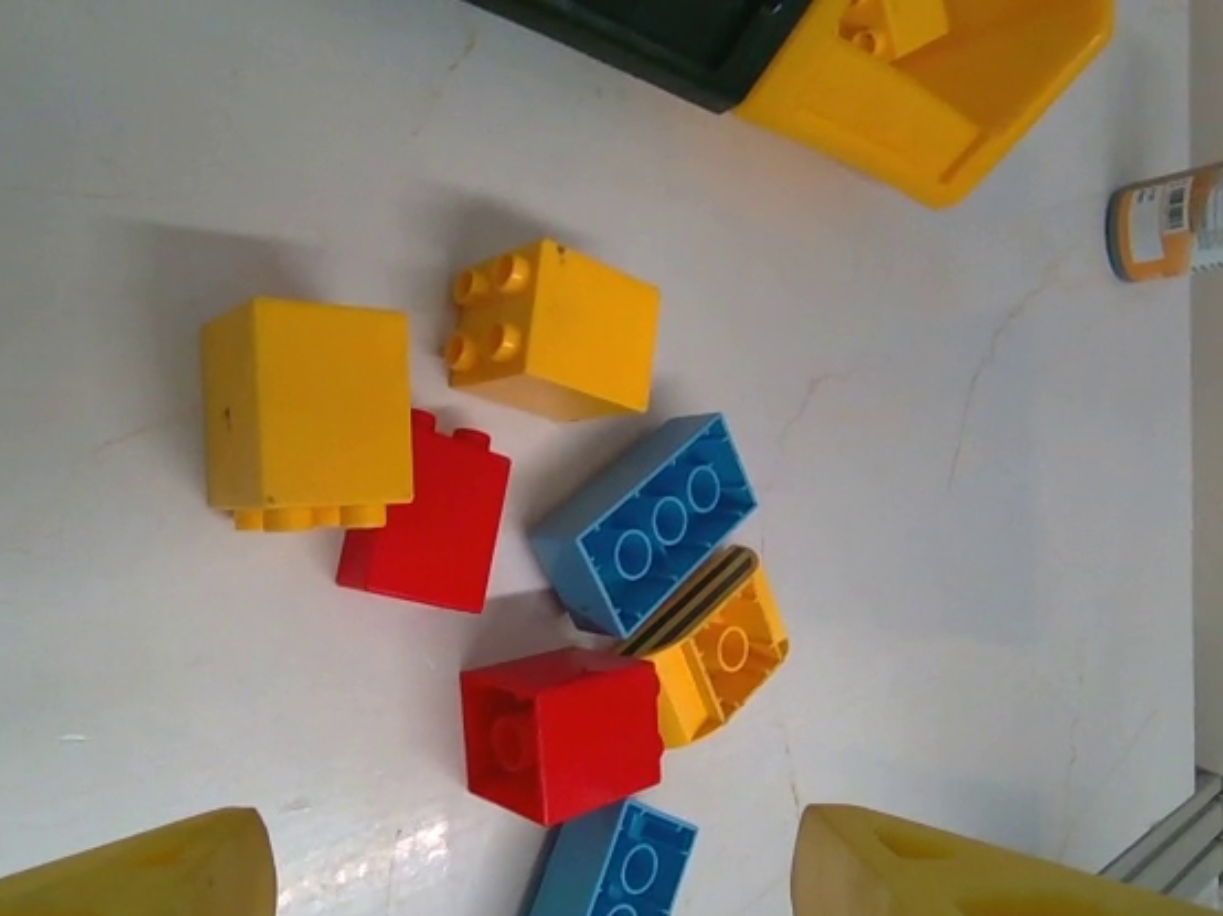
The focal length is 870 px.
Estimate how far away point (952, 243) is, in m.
0.366
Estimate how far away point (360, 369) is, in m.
0.167
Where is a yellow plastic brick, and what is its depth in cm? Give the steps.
Location: (552, 341)
Edges: (461, 320), (654, 342)
Apparent size = √((654 − 461)² + (342 − 320)²) = 194 px
Physical size ≈ 4.7 cm
Distance = focal length × physical size / apparent size = 870 × 4.7 / 194 = 21.1 cm
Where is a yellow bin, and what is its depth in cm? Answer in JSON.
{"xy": [917, 89], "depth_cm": 26.4}
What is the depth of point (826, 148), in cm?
26.6
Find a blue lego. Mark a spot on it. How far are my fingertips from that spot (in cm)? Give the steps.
Where the fingertips would meet: at (532, 851), depth ≈ 9.4 cm
Blue lego: at (652, 517), depth ≈ 22.8 cm
Ahead = object depth − fingertip depth = 22.8 − 9.4 = 13.4 cm
Right of the fingertips ≈ 3.4 cm
Down from the fingertips ≈ -3.8 cm
Straight-line distance = √(ahead² + right² + down²) = √(13.4² + 3.4² + (-3.8)²) = 14.3 cm
